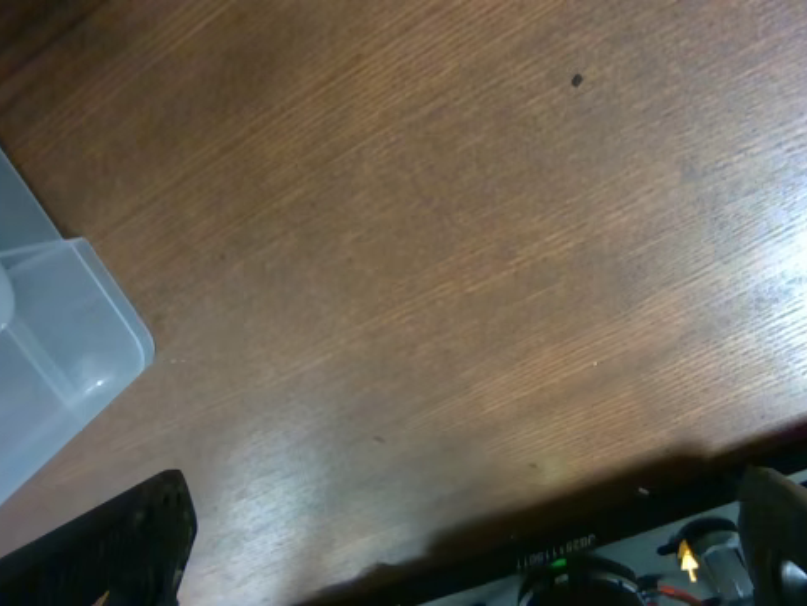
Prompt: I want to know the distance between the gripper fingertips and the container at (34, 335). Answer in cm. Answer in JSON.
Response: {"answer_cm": 30.3}

